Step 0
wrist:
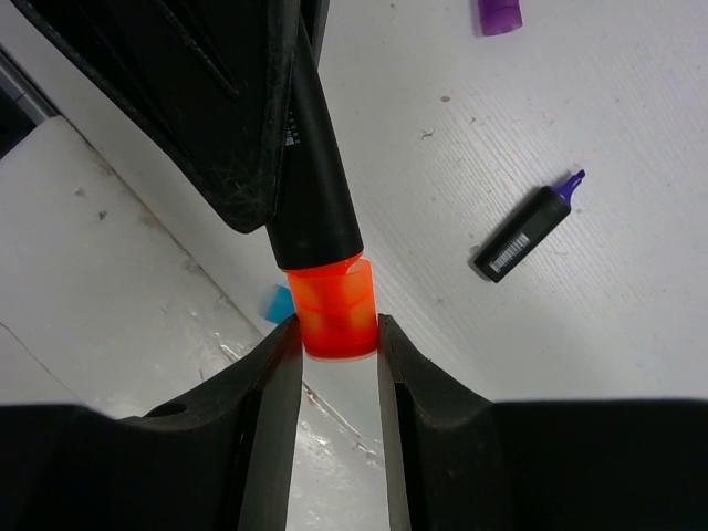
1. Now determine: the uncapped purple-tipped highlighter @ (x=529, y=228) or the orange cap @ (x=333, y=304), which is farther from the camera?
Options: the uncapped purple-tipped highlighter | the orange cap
the uncapped purple-tipped highlighter
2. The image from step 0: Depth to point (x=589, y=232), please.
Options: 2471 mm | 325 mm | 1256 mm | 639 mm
325 mm
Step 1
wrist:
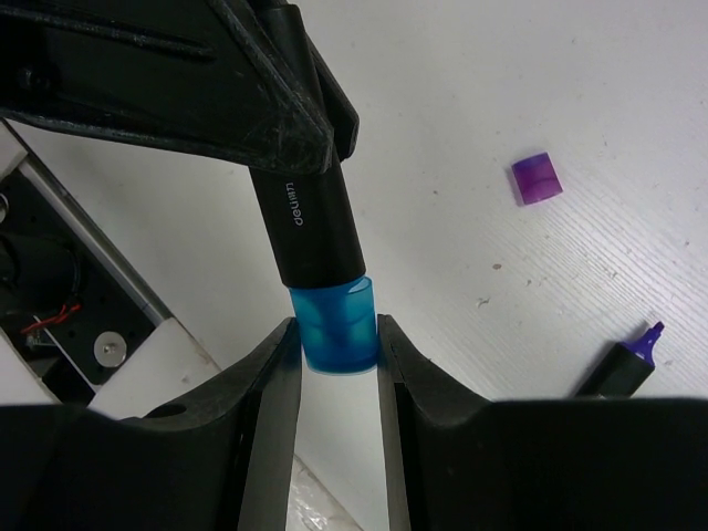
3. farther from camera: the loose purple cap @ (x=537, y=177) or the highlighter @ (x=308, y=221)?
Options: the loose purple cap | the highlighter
the loose purple cap
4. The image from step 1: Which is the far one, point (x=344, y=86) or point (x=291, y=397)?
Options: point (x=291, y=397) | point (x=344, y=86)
point (x=344, y=86)
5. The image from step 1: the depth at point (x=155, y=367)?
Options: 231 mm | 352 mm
352 mm
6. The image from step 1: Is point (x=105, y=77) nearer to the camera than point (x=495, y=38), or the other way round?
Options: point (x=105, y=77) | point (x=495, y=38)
point (x=105, y=77)
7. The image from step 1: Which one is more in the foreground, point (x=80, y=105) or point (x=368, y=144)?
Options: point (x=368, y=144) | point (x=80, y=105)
point (x=80, y=105)
